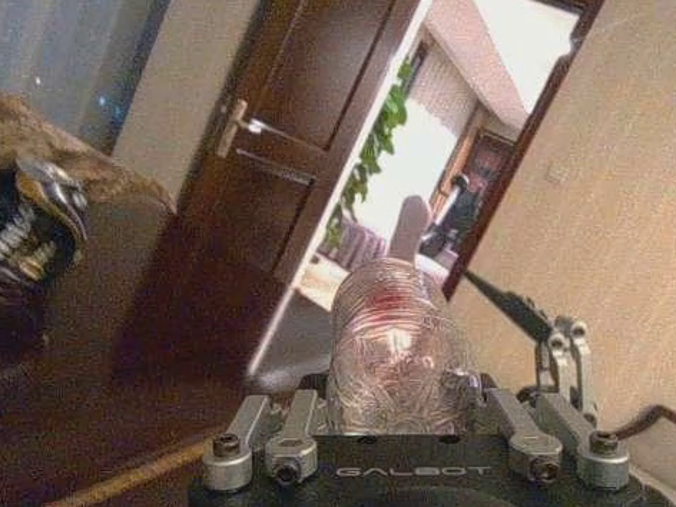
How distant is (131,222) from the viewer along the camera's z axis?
807 millimetres

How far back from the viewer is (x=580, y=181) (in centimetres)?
238.2

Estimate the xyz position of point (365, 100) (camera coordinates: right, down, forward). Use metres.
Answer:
(0.142, -0.762, 2.819)

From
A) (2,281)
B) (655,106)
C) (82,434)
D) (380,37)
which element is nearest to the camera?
(82,434)

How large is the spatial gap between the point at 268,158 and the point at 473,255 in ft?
3.370

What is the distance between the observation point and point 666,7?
2.256 m

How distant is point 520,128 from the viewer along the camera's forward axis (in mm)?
2599

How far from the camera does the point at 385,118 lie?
3.162 metres

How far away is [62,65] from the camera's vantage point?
8.879 ft

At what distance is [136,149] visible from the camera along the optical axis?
8.284 feet

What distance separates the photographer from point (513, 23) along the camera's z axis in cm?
263.1

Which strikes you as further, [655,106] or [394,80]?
[394,80]

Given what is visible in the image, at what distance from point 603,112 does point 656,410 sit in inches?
49.43

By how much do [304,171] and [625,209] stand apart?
144.1cm

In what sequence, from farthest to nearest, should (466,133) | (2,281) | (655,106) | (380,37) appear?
(466,133), (380,37), (655,106), (2,281)

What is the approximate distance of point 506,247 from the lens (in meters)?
2.516

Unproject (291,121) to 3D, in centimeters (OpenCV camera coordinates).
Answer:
(-20.3, -58.8, 252.3)

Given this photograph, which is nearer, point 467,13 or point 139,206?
point 139,206

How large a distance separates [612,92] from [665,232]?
0.634 meters

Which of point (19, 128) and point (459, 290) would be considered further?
point (459, 290)

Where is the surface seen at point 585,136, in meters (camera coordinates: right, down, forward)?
(1.067, -0.505, 2.382)

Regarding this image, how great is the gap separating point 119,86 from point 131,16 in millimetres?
357

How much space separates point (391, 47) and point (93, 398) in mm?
2668
